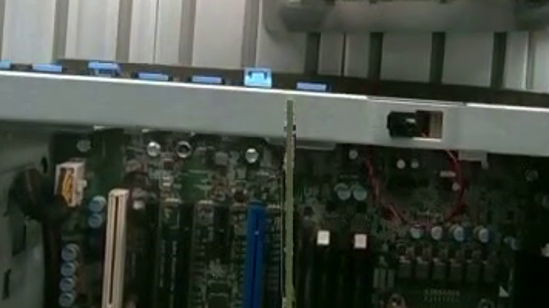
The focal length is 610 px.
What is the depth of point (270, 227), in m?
0.37
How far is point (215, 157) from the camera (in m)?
0.36
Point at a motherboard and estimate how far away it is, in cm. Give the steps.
Position in the image: (407, 239)
Edge pixels: (58, 274), (512, 270)
Size in the image = √((512 - 58)² + (274 - 270)²) = 454 px
Physical size ≈ 27.3 cm
Distance from the camera = focal length × physical size / size in the image = 610 × 27.3 / 454 = 36.7 cm
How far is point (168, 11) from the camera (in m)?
0.38
